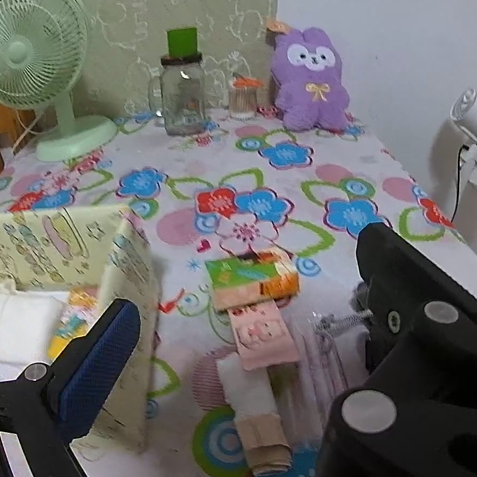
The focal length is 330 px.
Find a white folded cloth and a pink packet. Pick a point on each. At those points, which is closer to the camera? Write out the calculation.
White folded cloth: pixel (13, 321), depth: about 20.0 cm
Pink packet: pixel (264, 338), depth: about 22.8 cm
Comparison: 20.0 < 22.8
Closer to the camera: white folded cloth
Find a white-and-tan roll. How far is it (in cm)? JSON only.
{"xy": [256, 413], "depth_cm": 18.4}
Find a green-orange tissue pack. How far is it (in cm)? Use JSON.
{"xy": [253, 276], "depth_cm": 26.3}
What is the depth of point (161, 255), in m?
0.325
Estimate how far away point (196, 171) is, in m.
0.466
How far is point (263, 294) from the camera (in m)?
0.263
